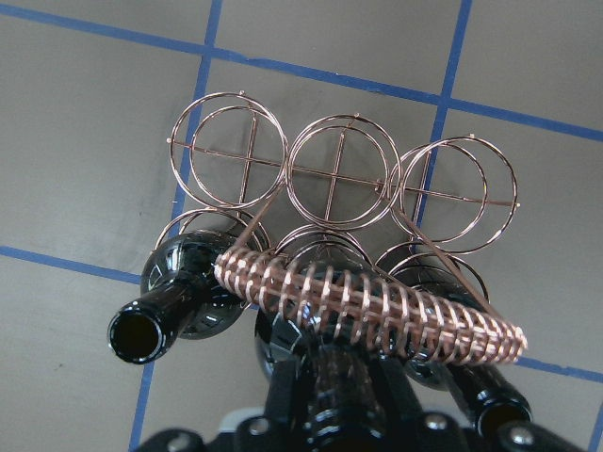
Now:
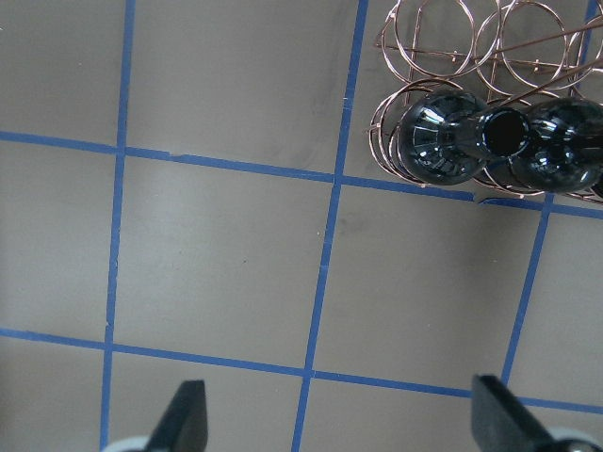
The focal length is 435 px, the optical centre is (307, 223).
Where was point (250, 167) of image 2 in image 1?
[71, 264]
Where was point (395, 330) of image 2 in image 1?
out of view
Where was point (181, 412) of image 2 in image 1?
on the gripper
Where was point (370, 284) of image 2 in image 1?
[197, 401]
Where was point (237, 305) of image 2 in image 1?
[52, 411]
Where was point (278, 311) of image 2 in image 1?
[96, 421]
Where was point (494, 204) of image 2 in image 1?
hidden
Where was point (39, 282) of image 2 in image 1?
out of view
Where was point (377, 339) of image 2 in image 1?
out of view
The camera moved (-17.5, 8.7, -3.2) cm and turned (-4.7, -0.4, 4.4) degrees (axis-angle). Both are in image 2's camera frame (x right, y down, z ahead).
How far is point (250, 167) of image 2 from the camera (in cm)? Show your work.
In image 1: (71, 264)
Lens distortion: small
Without the rotation = (71, 264) rotated by (4.7, 0.4, -4.4) degrees = (79, 246)
Disparity in x = 79 - 250 = -171 px
Pixels from centre = 79 - 307 = -228 px
Depth = (focal length * move right - pixels from centre * move ahead) / disparity = (435 * (-17.5) - (-228) * (-3.2)) / (-171) = (-7612.5 - 729.6) / (-171) = -8342.1 / (-171) = 48.8 cm
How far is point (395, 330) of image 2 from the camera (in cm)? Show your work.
In image 1: out of view, so can't triangulate
Estimated depth ≈ 52.0 cm
